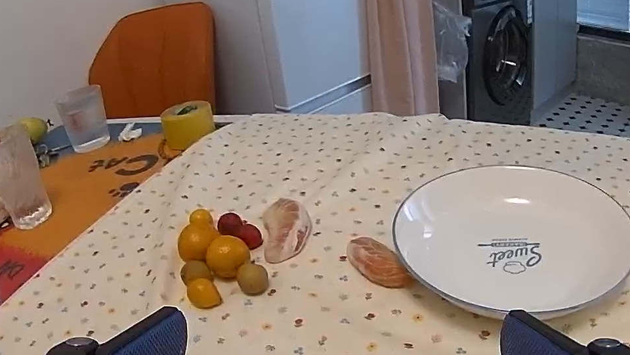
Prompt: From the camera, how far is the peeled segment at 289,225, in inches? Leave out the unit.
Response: 18.0

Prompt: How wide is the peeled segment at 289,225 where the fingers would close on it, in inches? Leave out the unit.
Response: 1.7

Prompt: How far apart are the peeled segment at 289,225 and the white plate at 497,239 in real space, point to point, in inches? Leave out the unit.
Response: 7.5

